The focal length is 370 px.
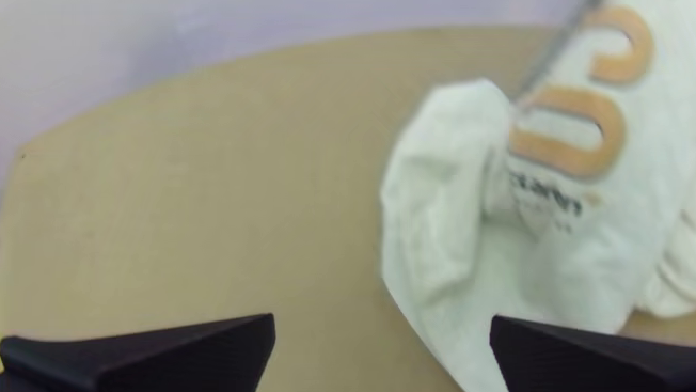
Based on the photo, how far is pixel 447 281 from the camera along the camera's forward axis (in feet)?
0.799

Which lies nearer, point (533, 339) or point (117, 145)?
point (533, 339)

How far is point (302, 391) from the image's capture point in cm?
22.0

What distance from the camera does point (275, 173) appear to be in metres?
0.317

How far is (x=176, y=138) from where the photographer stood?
345mm

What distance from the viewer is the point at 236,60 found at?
0.411m

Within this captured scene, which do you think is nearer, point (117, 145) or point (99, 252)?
point (99, 252)

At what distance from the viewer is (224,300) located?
0.838ft

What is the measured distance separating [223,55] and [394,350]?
0.480m

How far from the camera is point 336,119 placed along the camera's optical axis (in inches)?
13.81

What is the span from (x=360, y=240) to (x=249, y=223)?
0.298ft

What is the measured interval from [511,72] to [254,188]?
1.065 feet

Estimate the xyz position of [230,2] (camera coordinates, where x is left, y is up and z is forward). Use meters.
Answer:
(0.168, 0.272, 0.447)

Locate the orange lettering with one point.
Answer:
(567,131)

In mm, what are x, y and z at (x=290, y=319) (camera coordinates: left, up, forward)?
(41, -86, 247)

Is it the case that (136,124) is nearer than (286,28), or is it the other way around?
(136,124)

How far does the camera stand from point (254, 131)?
1.128 ft

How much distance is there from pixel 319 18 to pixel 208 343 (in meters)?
0.531
